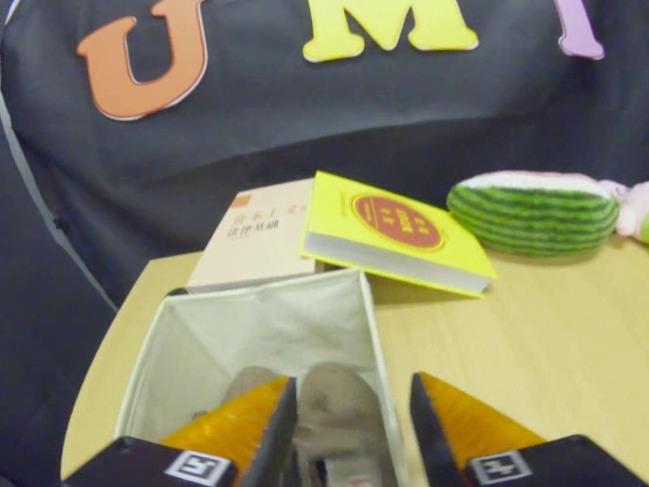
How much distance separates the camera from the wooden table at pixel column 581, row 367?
Approx. 26 centimetres

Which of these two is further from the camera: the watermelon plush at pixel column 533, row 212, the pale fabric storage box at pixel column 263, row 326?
The watermelon plush

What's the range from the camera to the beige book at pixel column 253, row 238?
Approx. 42 centimetres

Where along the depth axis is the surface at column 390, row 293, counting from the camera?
Approx. 44 centimetres

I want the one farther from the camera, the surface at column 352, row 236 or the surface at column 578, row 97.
The surface at column 578, row 97

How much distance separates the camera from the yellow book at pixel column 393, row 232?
Approx. 39 centimetres

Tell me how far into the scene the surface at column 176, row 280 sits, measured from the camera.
Approx. 59 centimetres

